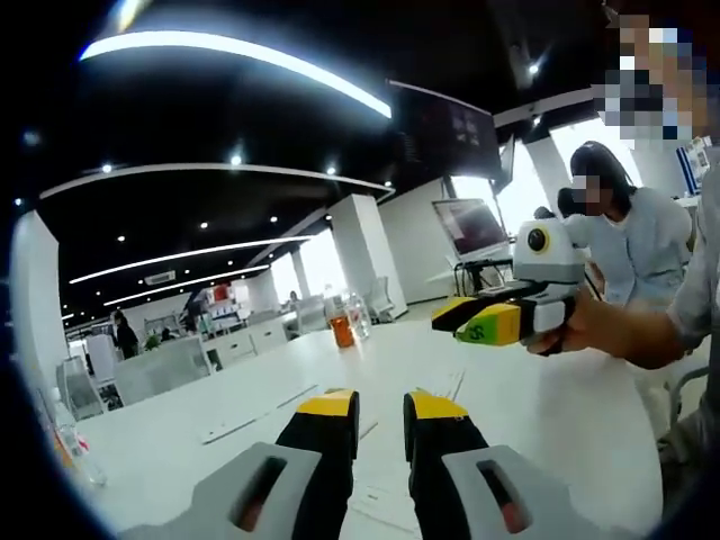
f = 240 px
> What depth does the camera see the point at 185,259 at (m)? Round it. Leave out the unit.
4.23
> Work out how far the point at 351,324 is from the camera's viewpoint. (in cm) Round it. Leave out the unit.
77
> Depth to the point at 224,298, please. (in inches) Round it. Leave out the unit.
191
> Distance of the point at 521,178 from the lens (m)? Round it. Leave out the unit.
3.55
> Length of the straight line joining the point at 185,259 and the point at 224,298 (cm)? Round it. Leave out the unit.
141
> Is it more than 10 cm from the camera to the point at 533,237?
Yes.
